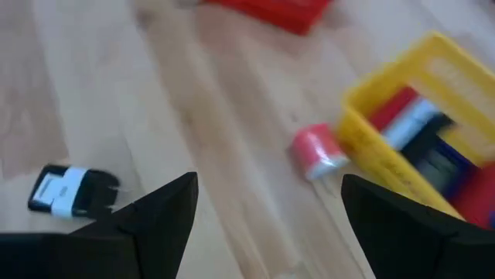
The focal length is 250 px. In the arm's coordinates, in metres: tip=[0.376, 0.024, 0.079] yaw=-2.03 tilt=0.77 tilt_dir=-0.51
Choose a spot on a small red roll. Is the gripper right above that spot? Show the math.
Small red roll: pixel (319, 151)
Where the gripper would land: (255, 211)
Gap right in the image ~ 0.044 m
Gap up in the image ~ 0.039 m
Image right, in the arm's axes = (cos(yaw), sin(yaw)) = (cos(-2.03), sin(-2.03)) = (-0.443, -0.896)
Image up, in the arm's axes = (-sin(yaw), cos(yaw)) = (0.896, -0.443)
Move = gap right * image right + gap up * image up = 0.044 * (-0.443, -0.896) + 0.039 * (0.896, -0.443) = (0.015, -0.057) m
Goal = tip + move = (0.376, 0.024) + (0.015, -0.057) = (0.391, -0.033) m
Length of the move = sqrt(0.015**2 + (-0.057)**2) = 0.059 m
Lined up (within 0.02 m)? 0.059 >= 0.02, so no
